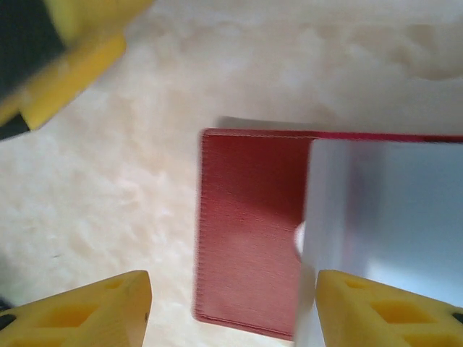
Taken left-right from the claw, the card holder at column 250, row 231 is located 0.9 cm to the right.
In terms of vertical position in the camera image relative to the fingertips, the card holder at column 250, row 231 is further up.
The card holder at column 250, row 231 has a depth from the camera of 14.4 cm.
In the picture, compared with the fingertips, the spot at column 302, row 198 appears higher.
